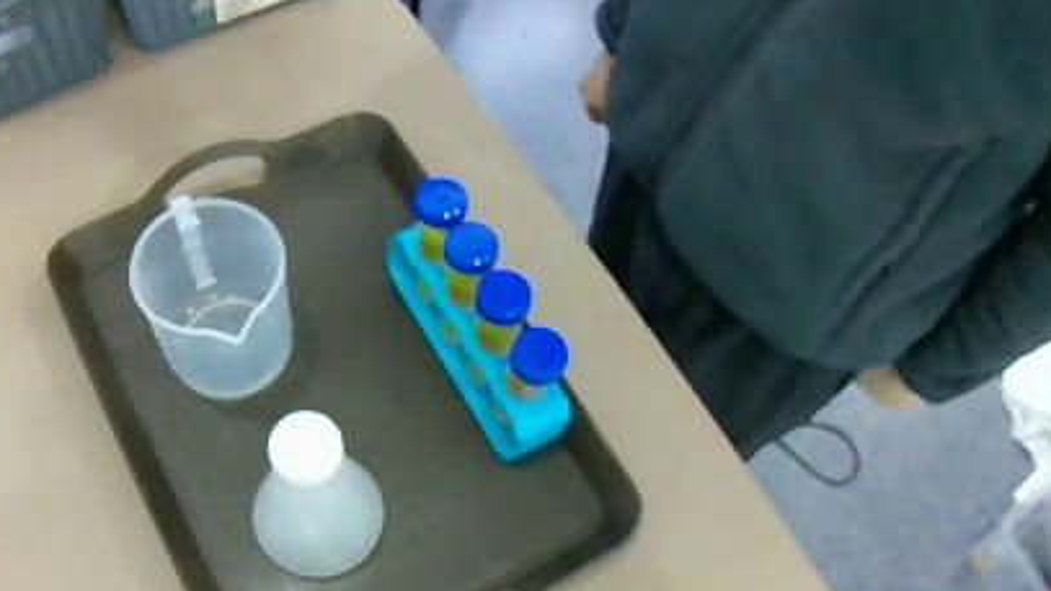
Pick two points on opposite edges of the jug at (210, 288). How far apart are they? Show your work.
True span: about 12.8 cm
Endpoints: (210, 200), (210, 396)
Apparent span = 396 - 200 = 196 px
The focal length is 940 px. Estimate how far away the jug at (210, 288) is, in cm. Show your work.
Distance from the camera = focal length * true span / apparent span = 940 * 12.8 / 196 = 61.4 cm
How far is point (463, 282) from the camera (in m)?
0.597
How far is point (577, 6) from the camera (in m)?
2.109
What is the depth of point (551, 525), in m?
0.618
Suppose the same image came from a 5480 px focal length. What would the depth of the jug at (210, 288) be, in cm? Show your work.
Distance from the camera = focal length * true span / apparent span = 5480 * 12.8 / 196 = 357.9 cm
